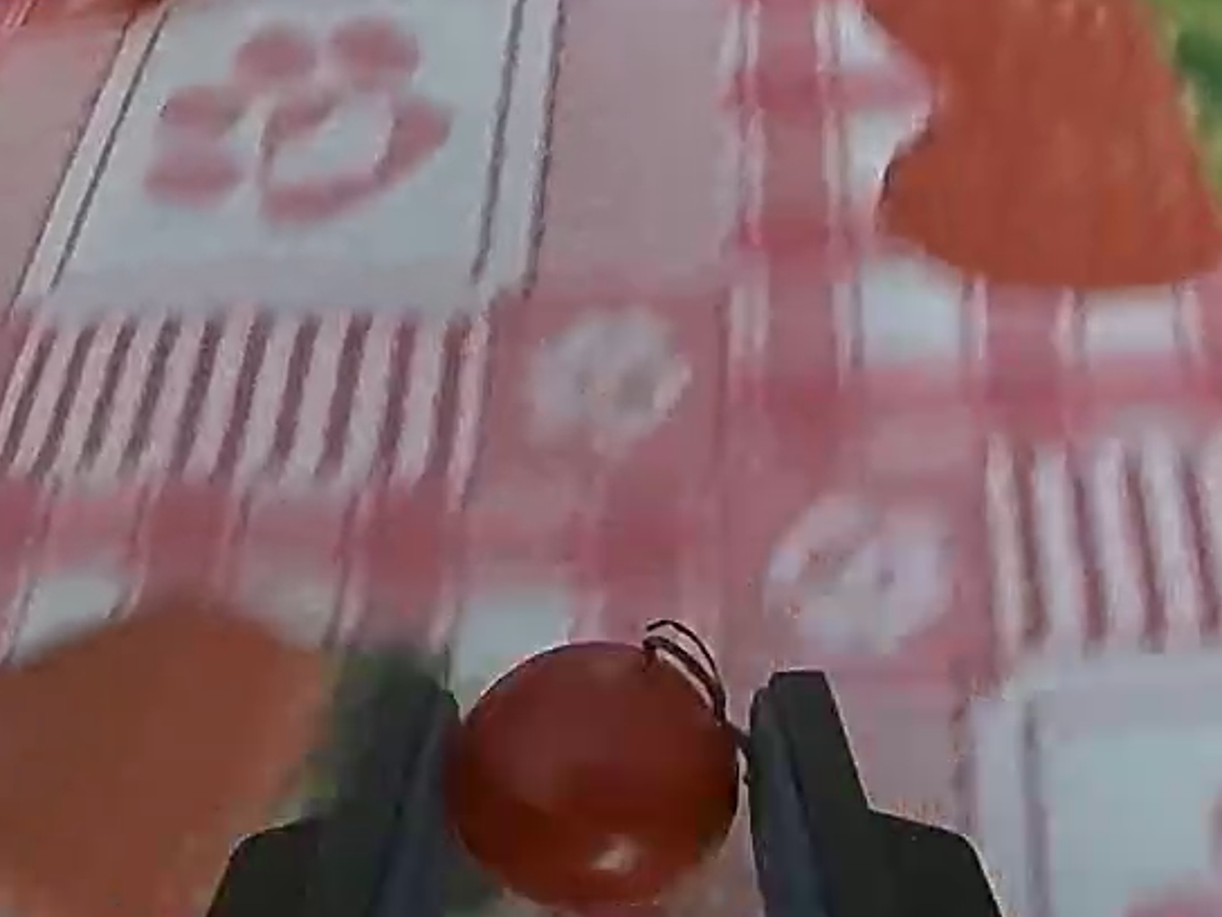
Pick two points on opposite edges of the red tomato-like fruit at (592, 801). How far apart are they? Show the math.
Actual size ≈ 2.3 cm
Opposite edges: (588, 643), (595, 906)
Size in pixels = √((595 - 588)² + (906 - 643)²) = 263 px
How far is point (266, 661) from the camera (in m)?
0.151
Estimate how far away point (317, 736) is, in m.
0.144
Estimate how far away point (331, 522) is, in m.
0.161
